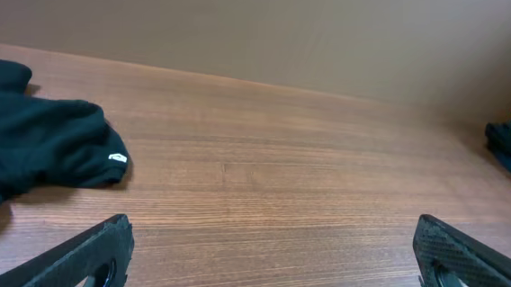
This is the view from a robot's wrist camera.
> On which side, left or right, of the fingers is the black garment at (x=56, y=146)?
Left.
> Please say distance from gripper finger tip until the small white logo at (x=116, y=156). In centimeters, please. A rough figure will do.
28 cm.
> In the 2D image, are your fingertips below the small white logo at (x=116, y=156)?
Yes.
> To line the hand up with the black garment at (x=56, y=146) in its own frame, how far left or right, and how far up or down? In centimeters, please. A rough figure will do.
21 cm left, then 7 cm down.
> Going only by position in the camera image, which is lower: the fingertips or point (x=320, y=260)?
Point (x=320, y=260).
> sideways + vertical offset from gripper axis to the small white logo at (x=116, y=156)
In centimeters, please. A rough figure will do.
17 cm left, then 10 cm down.
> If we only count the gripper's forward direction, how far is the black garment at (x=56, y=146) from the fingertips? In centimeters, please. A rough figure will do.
17 cm.
